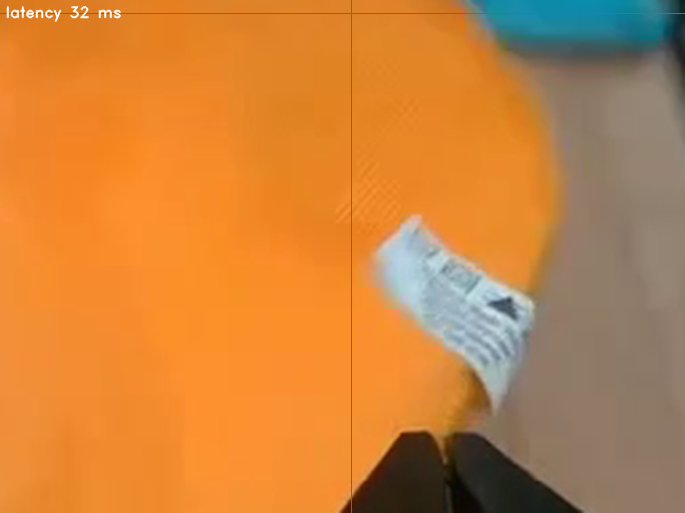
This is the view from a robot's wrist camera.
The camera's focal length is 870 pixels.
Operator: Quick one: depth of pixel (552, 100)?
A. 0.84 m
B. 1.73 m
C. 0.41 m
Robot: C.
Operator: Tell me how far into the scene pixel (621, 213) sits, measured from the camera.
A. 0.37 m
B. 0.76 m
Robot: A.
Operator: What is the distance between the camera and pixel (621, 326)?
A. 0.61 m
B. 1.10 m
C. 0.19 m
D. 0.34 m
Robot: D.
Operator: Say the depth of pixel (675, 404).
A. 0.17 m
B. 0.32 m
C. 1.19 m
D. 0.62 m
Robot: B.
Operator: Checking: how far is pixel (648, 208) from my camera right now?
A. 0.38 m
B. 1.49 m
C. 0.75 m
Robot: A.
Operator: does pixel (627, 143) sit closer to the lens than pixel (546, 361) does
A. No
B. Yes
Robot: A.
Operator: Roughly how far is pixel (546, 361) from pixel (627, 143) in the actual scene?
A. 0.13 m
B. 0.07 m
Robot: A.
